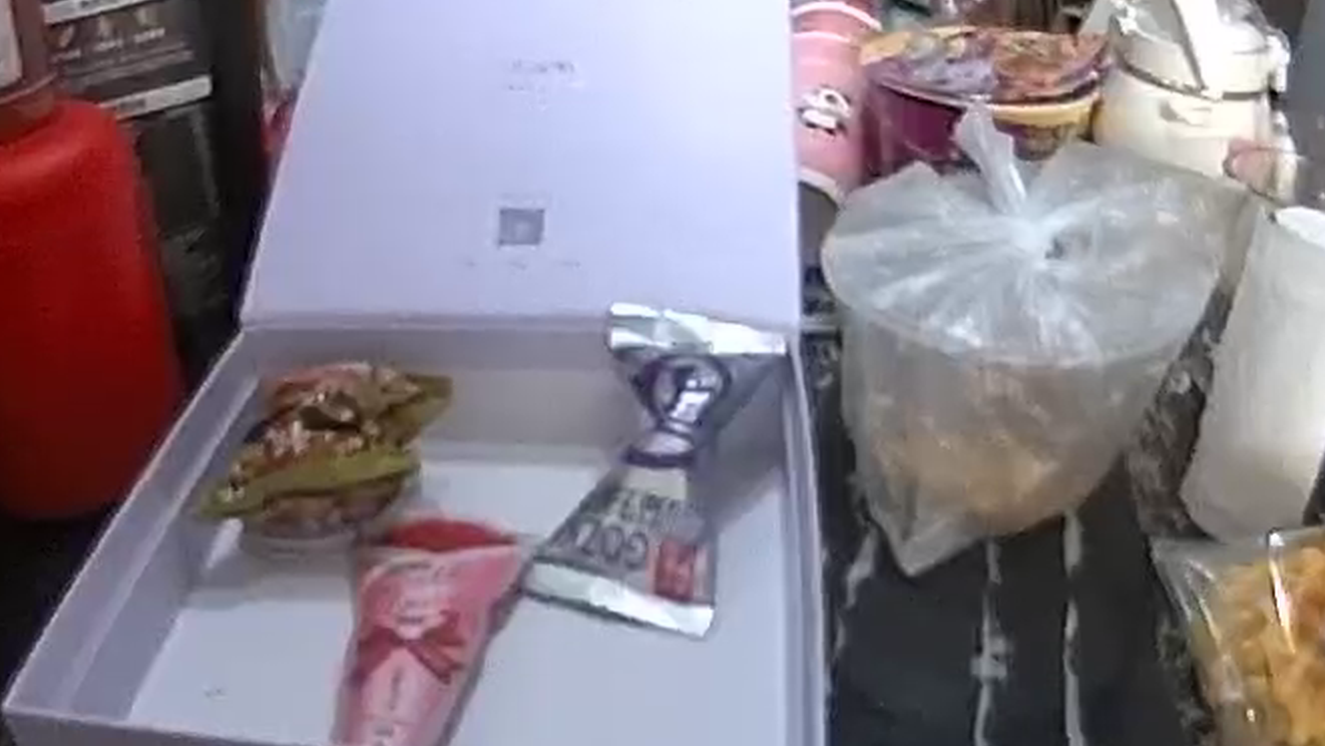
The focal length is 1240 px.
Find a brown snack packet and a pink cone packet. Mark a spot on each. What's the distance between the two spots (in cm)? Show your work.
Brown snack packet: pixel (333, 436), depth ≈ 42.3 cm
Pink cone packet: pixel (423, 656), depth ≈ 38.9 cm
Difference across the image ≈ 7.8 cm
Depth difference = 42.3 - 38.9 = 3.4 cm
Straight-line distance = √(difference across the image² + depth difference²) = √(7.8² + 3.4²) = 8.5 cm
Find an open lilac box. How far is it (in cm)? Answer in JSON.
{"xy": [764, 676], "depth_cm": 38.9}
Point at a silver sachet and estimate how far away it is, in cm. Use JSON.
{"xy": [654, 476], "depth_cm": 41.9}
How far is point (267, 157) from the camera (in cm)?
56.1
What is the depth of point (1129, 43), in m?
0.545
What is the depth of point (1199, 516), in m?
0.441
